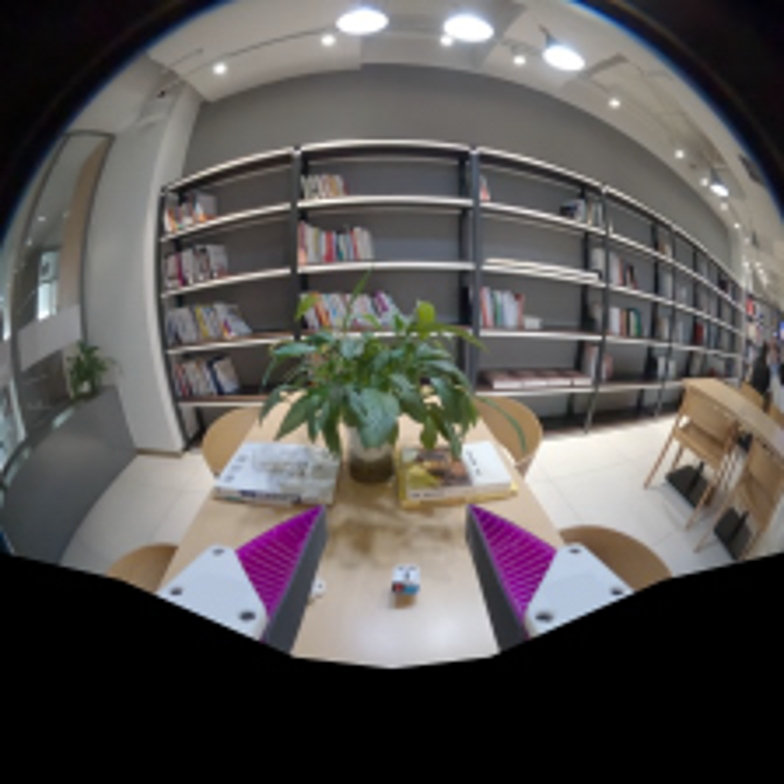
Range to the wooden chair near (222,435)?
Around 34.8 in

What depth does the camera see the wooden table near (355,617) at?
Around 12.7 in

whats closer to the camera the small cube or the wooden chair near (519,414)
The small cube

